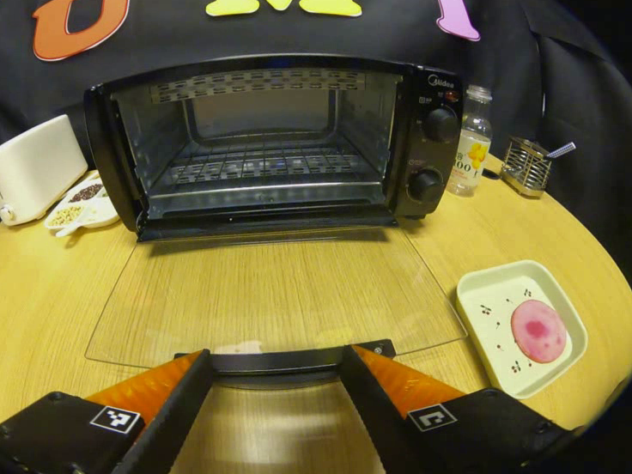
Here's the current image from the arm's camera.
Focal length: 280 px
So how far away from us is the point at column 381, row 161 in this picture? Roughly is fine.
It's roughly 252 mm from the lens.

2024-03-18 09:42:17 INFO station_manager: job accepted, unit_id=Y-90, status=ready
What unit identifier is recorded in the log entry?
The recorded unit identifier is Y-90.

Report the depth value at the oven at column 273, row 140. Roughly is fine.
Approximately 388 mm.

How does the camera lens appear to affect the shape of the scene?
The image shows wide-angle distortion, with straight edges appearing curved.

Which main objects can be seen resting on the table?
A toaster oven, a white appliance, a divided dish, a bottle, a metal mesh holder and a tray.

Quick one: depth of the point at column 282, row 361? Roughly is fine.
About 151 mm.

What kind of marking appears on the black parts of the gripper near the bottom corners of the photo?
Each side bears a square black-and-white fiducial-style marker.

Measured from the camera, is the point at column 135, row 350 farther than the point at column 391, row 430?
yes

